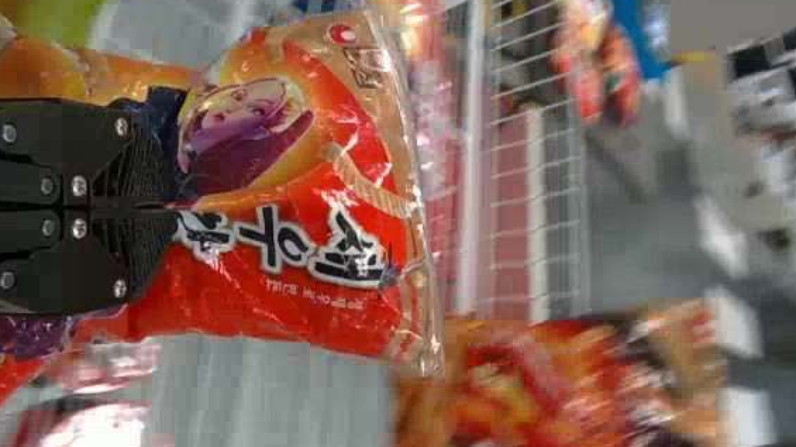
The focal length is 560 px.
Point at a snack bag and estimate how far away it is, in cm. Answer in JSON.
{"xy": [572, 429], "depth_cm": 30.1}
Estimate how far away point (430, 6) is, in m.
0.531
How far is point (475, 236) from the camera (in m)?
0.486
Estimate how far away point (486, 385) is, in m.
0.329
